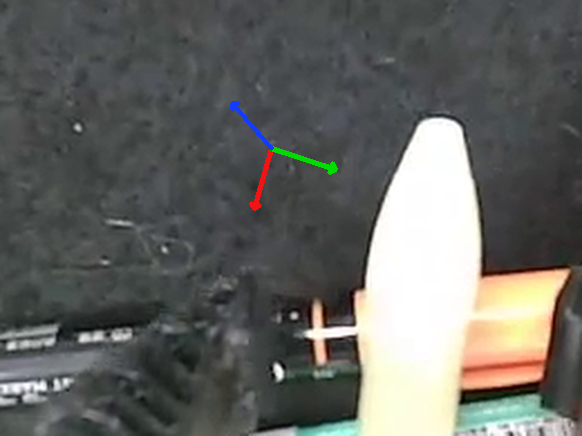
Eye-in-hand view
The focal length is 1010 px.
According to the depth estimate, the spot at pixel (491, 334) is 5.4in from the camera.
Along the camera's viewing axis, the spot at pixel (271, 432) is 5.8in out.
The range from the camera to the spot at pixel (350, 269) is 5.7in.
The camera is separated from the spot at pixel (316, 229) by 5.7in.
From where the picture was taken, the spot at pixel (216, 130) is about 5.5in away.
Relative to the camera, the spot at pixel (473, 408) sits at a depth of 5.6in.
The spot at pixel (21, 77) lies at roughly 5.5in from the camera.
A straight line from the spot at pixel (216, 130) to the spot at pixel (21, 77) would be 1.1in long.
